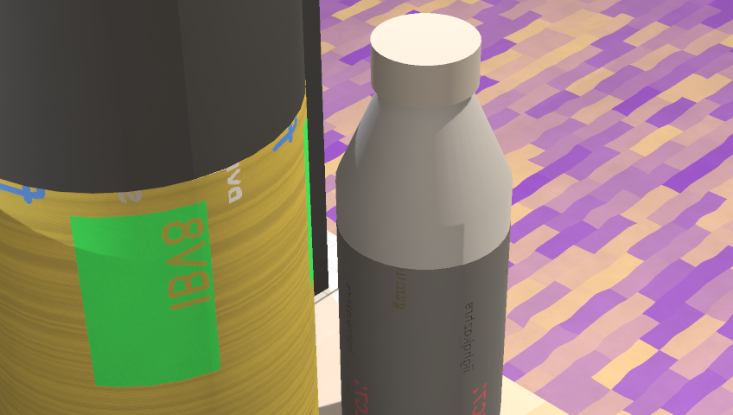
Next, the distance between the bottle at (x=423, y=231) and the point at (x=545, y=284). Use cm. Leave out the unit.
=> 115.7
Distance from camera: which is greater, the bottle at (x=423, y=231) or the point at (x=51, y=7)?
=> bottle at (x=423, y=231)
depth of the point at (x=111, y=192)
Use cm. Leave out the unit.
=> 32.2
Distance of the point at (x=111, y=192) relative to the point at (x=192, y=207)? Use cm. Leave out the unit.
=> 1.9
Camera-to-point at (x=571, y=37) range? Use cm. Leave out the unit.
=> 199.2
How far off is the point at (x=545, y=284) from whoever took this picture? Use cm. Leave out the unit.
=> 154.5
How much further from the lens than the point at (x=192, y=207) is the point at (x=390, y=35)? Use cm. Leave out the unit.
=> 7.0
